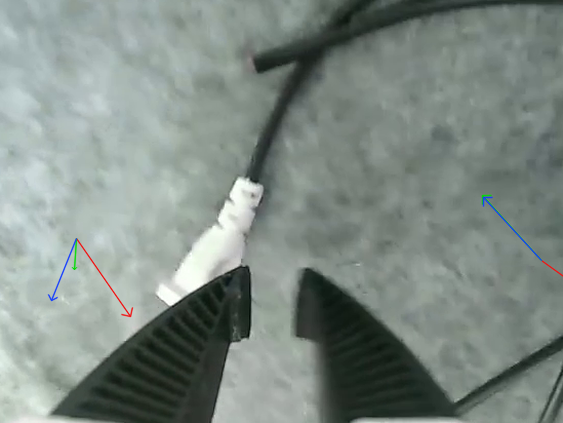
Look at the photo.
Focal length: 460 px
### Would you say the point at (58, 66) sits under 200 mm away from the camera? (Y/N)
Y

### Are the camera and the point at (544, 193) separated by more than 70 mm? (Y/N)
Y

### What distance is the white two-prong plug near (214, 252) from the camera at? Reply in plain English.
The distance from the camera to the white two-prong plug near (214, 252) comes out to 138 mm.

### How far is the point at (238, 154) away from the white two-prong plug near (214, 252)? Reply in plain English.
Straight-line distance, the point at (238, 154) to the white two-prong plug near (214, 252): 30 mm.

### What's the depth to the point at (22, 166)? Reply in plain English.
The camera is separated from the point at (22, 166) by 142 mm.

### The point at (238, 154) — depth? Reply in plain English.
The camera depth at the point at (238, 154) is 132 mm.

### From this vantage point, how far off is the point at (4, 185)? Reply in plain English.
The estimated depth of the point at (4, 185) from the camera is 145 mm.

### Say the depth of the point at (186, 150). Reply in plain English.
From where the picture was taken, the point at (186, 150) is about 134 mm away.

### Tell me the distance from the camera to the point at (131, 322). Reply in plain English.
The distance from the camera to the point at (131, 322) comes out to 152 mm.

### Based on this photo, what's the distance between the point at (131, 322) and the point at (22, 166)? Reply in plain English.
The direct distance between the point at (131, 322) and the point at (22, 166) works out to 60 mm.

